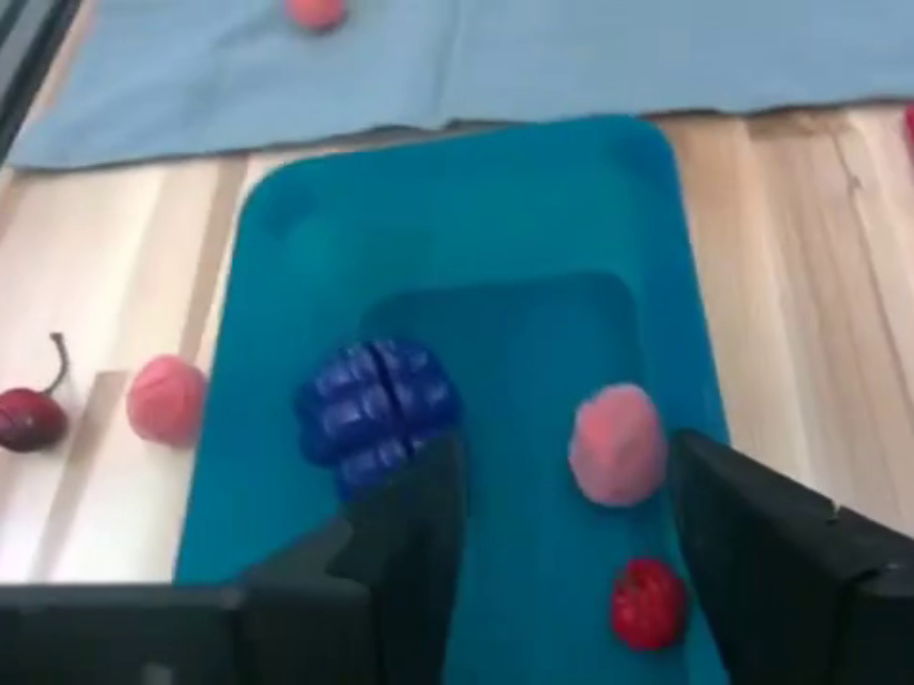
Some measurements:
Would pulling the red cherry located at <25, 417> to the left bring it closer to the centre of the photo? no
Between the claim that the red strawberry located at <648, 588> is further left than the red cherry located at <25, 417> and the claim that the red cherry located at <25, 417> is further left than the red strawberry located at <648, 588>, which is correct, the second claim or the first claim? the second claim
